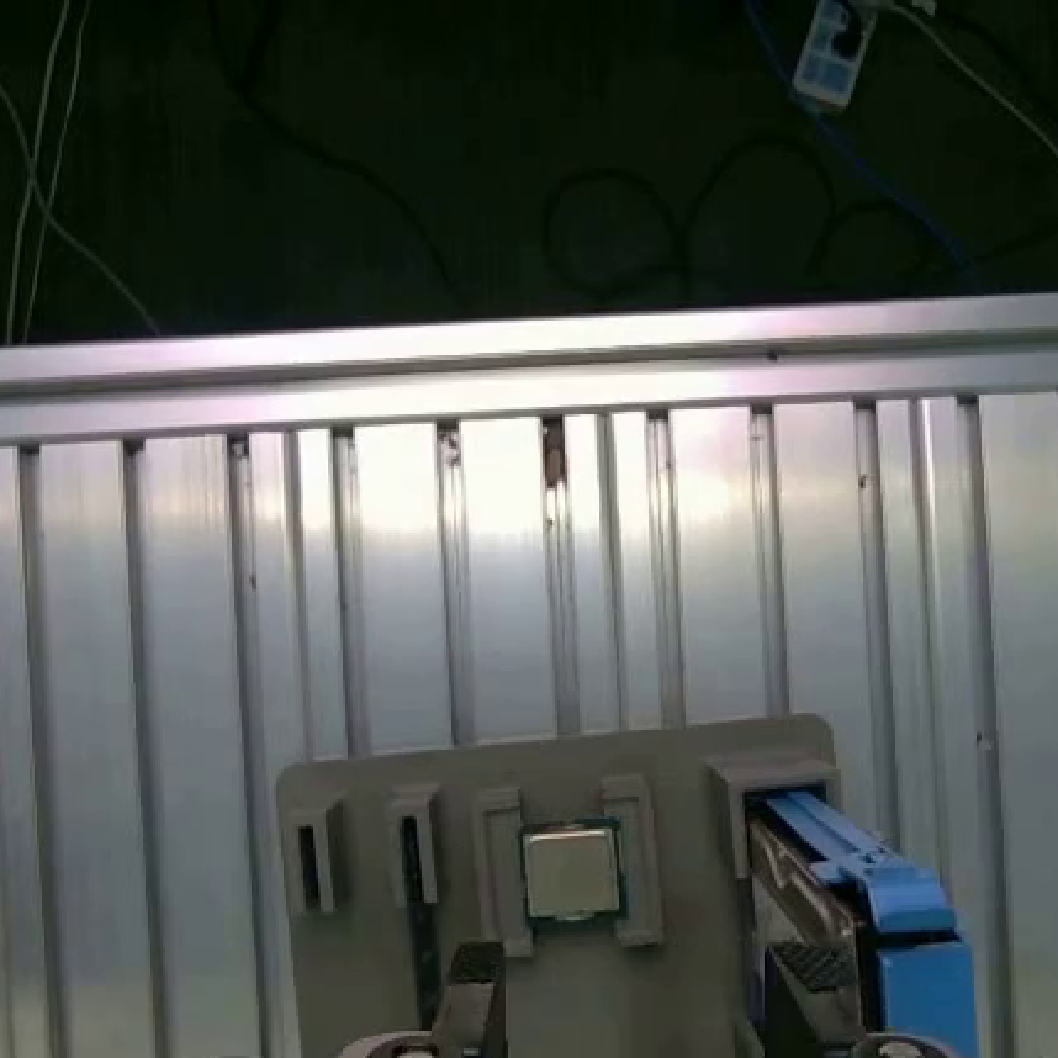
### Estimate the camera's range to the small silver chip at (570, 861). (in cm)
34.9

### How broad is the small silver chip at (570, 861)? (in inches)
1.3

